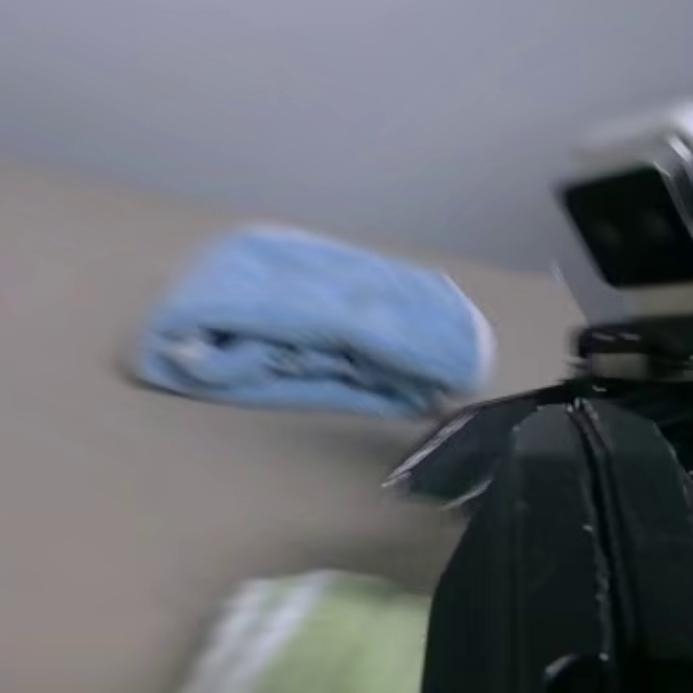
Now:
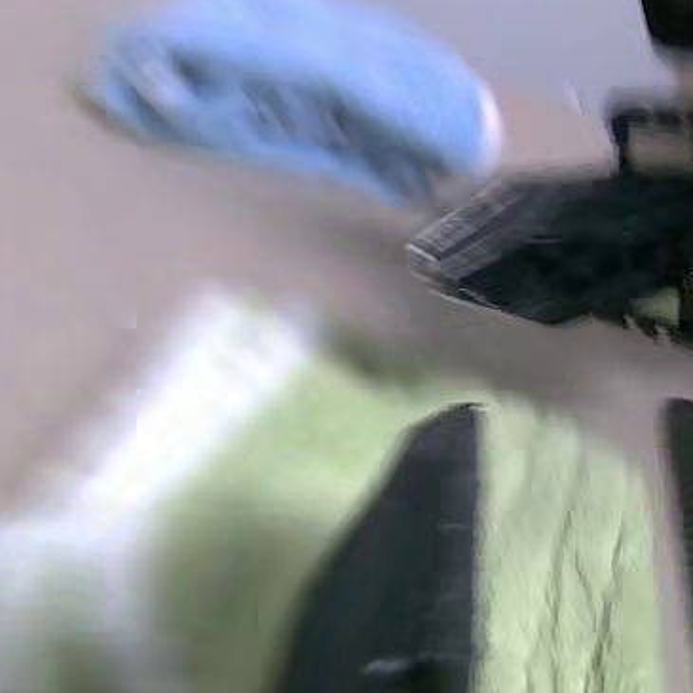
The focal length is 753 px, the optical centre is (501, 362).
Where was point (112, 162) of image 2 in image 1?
[155, 428]
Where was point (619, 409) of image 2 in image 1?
hidden
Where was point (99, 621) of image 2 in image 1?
out of view
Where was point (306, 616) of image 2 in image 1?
on the gripper
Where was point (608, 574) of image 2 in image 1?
out of view
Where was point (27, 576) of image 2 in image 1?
out of view
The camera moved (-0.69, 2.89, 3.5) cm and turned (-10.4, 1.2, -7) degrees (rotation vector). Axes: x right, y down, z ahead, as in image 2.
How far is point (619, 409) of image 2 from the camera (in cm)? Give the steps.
Match in image 1: hidden, so can't triangulate
Depth by eye: about 26.8 cm
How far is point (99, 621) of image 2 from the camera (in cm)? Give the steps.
Match in image 1: out of view, so can't triangulate
Depth by eye: about 13.4 cm
